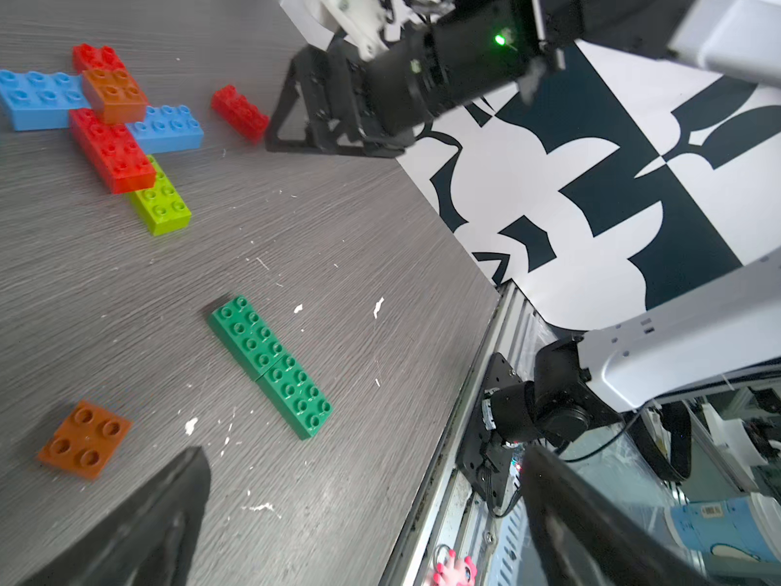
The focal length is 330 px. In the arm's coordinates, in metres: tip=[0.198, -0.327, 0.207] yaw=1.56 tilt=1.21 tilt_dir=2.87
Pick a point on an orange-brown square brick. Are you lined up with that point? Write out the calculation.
Orange-brown square brick: pixel (78, 450)
Where the gripper would land if it went straight down: (196, 515)
Offset right in the image ≈ -0.077 m
Offset up in the image ≈ 0.025 m
Image right, in the arm's axes = (cos(yaw), sin(yaw)) = (cos(1.56), sin(1.56)) = (0.011, 1.000)
Image up, in the arm's axes = (-sin(yaw), cos(yaw)) = (-1.000, 0.011)
Move = offset right × image right + offset up × image up = -0.077 × (0.011, 1.000) + 0.025 × (-1.000, 0.011) = (-0.026, -0.077) m
Goal = tip + move = (0.198, -0.327) + (-0.026, -0.077) = (0.172, -0.404) m
Distance to move = √((-0.026)² + (-0.077)²) = 0.081 m
Lined up (within 0.02 m)? 0.081 ≥ 0.02, so no
